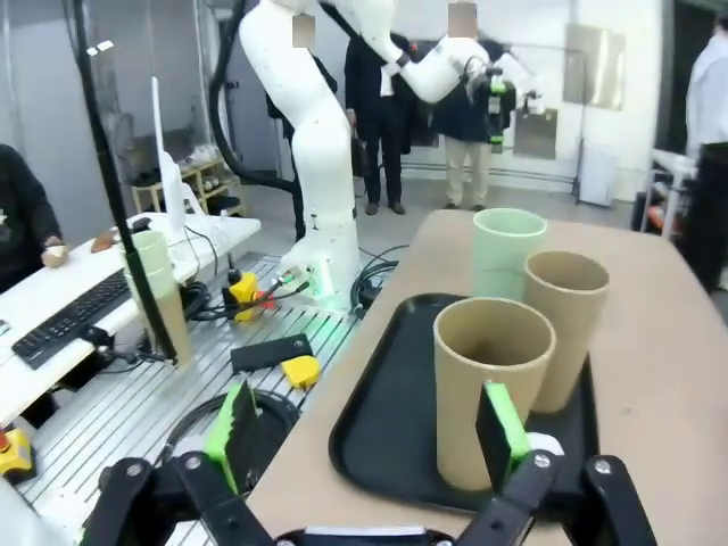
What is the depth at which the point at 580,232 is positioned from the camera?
0.82 meters

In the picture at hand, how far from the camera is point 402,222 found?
10.629ft

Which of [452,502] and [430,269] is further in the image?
[430,269]

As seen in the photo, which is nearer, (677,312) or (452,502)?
(452,502)

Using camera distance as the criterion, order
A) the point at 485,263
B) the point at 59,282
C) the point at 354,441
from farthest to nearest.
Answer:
the point at 59,282 > the point at 485,263 > the point at 354,441

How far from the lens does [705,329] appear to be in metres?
0.49

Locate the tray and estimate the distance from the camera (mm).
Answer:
[375, 422], 408 mm

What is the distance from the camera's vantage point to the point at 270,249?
2.88 m

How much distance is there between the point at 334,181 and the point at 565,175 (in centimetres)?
362.7

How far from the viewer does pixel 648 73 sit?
9.419 ft

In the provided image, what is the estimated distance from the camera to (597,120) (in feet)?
10.68

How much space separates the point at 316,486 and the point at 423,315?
29.8 centimetres

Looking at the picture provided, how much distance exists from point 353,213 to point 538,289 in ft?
1.82

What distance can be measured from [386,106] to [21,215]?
8.413ft

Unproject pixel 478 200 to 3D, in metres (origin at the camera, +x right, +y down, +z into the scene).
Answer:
(0.892, -0.680, 3.255)

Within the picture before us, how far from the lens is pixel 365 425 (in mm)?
405

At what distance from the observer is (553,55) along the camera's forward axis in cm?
312.2

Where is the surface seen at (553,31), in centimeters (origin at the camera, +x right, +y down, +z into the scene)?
(168.7, -231.5, 301.7)
